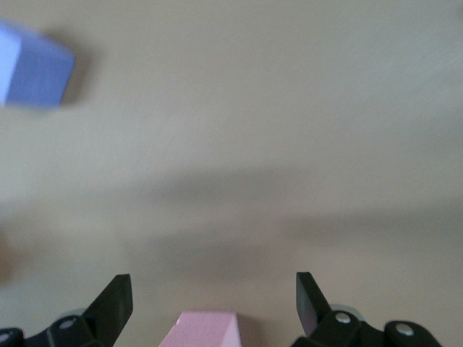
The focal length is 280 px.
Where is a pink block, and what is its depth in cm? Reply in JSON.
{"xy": [197, 329], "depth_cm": 27.2}
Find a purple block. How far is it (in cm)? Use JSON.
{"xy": [36, 65], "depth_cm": 25.2}
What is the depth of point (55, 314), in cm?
35.9
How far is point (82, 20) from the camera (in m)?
0.283
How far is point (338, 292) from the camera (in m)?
0.257
